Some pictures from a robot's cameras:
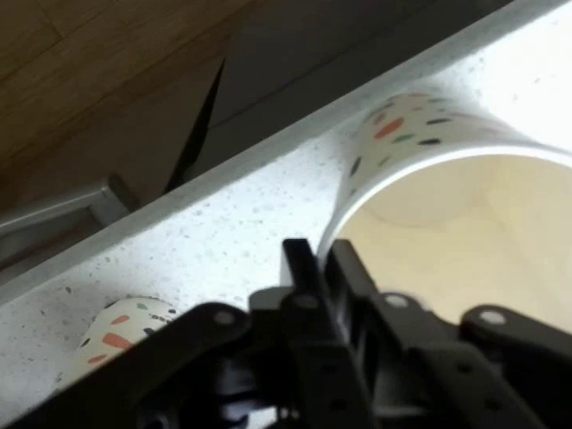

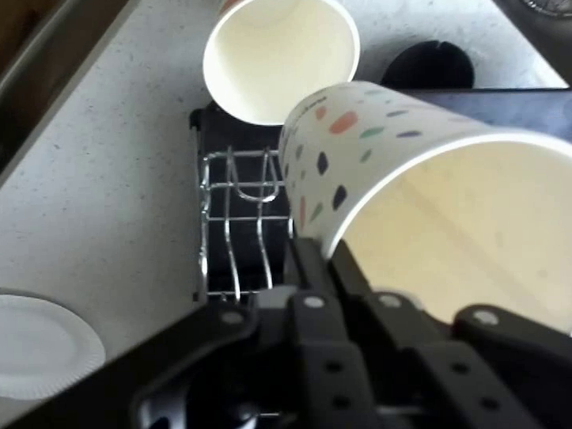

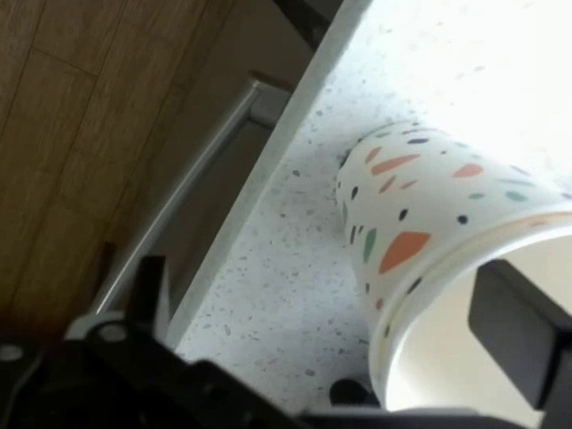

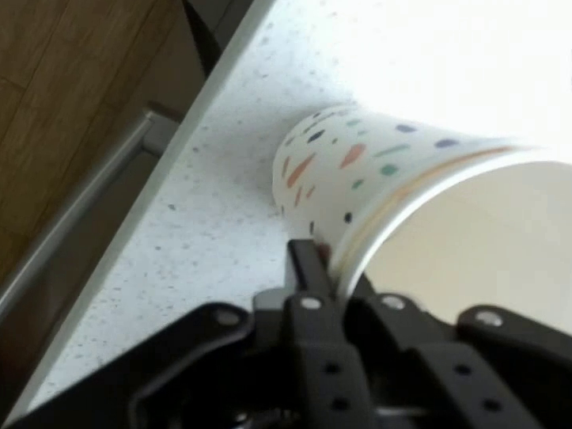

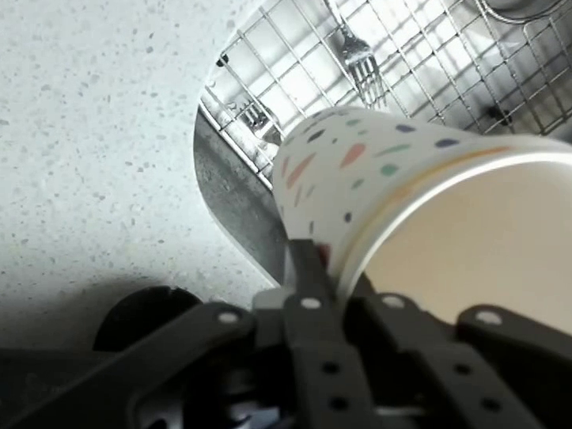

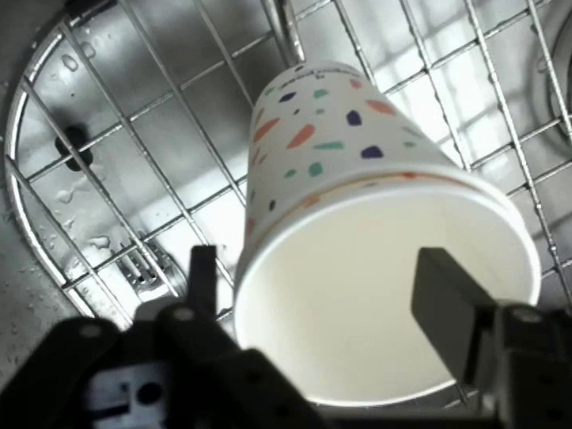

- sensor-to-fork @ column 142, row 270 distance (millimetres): 296
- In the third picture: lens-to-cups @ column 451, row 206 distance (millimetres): 174
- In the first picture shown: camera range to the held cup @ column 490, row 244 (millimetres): 231
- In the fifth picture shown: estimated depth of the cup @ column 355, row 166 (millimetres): 174
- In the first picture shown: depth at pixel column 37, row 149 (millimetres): 1195
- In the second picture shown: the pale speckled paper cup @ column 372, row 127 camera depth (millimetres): 193
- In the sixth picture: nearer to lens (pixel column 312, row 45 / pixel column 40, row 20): pixel column 40, row 20
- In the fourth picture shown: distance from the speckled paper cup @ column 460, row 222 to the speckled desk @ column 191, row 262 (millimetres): 121
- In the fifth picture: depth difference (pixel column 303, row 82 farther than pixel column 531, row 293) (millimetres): 366
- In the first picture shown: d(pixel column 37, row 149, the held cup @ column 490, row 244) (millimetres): 1152
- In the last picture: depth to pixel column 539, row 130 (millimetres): 315
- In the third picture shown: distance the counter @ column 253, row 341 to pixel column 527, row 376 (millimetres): 177
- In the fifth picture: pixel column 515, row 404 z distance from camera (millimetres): 94
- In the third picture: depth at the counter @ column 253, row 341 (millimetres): 301
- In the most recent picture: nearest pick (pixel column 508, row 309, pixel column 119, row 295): pixel column 508, row 309
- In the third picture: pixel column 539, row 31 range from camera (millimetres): 249
